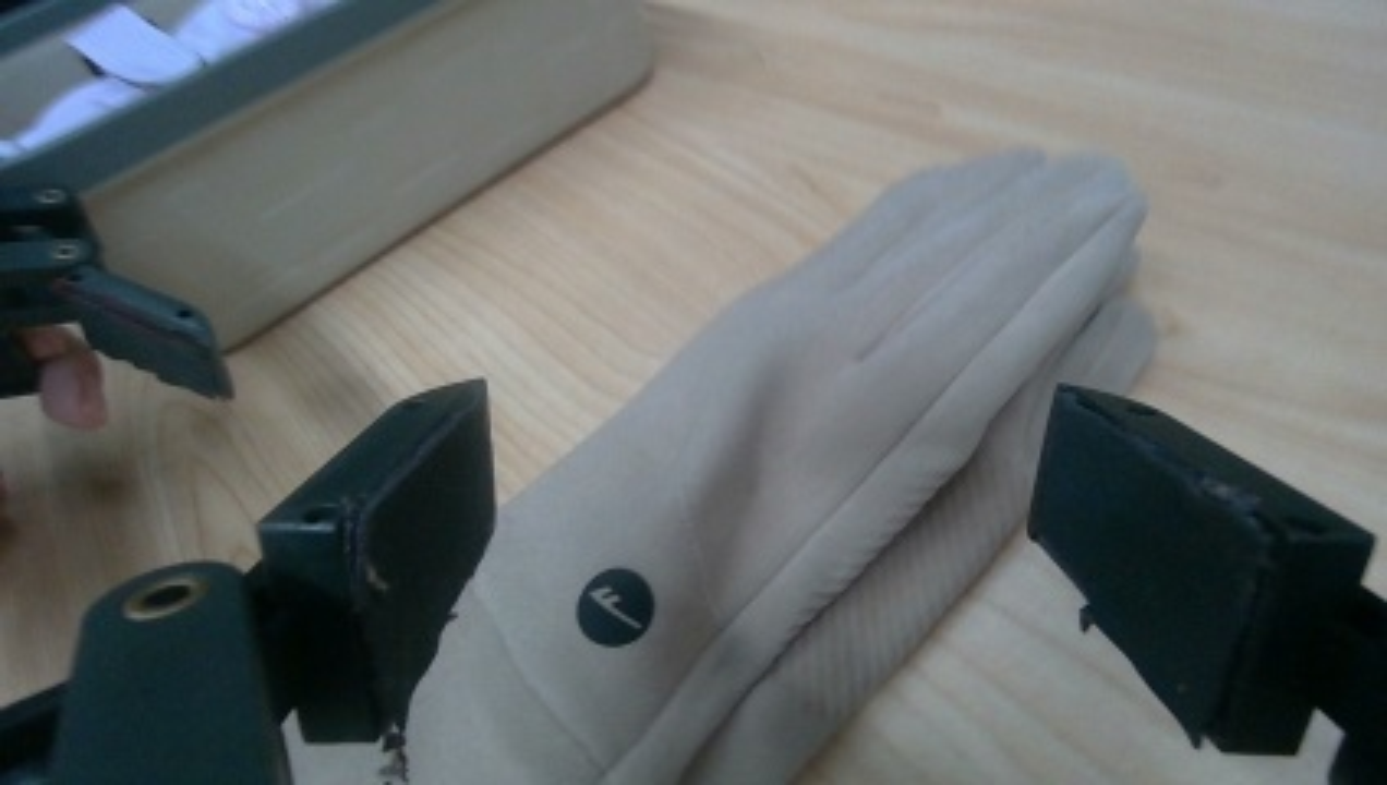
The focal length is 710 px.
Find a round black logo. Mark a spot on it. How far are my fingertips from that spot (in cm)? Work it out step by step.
Where the fingertips would meet: at (748, 446), depth ≈ 11.2 cm
Round black logo: at (619, 600), depth ≈ 14.2 cm
Forward = object depth − fingertip depth = 14.2 − 11.2 = 3.0 cm
Right of the fingertips ≈ -2.3 cm
Down from the fingertips ≈ 3.3 cm
Total distance = √(forward² + right² + down²) = √(3.0² + (-2.3)² + 3.3²) = 5.0 cm
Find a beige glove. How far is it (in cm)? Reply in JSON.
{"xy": [773, 459], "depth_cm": 16.1}
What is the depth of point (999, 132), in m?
0.256
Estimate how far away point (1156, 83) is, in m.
0.254
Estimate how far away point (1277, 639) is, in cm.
6.5
